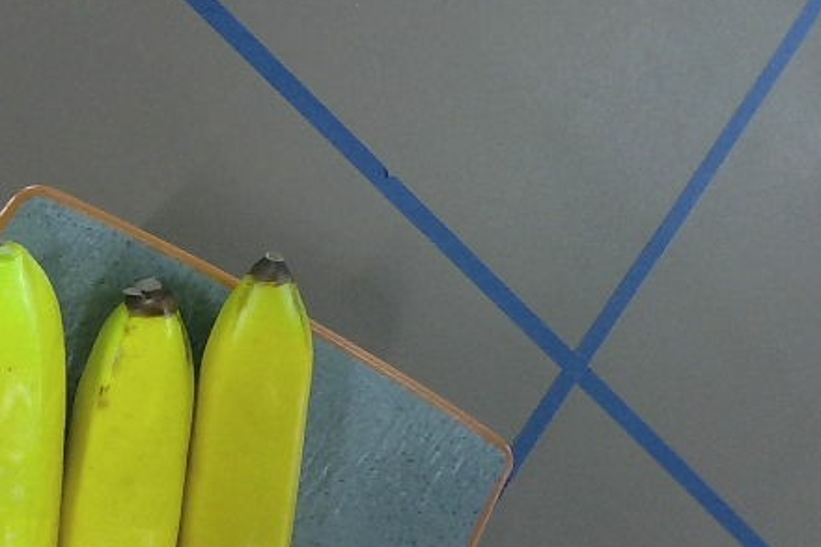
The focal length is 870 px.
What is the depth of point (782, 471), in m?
0.46
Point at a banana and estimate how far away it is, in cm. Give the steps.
Position in the image: (254, 368)
Opposite edges: (193, 438), (301, 450)
Span in the image = √((301 − 193)² + (450 − 438)²) = 109 px
Real span ≈ 3.5 cm
Distance = focal length × real span / span in the image = 870 × 3.5 / 109 = 27.9 cm
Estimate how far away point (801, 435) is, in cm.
46.7
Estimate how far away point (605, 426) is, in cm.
42.2
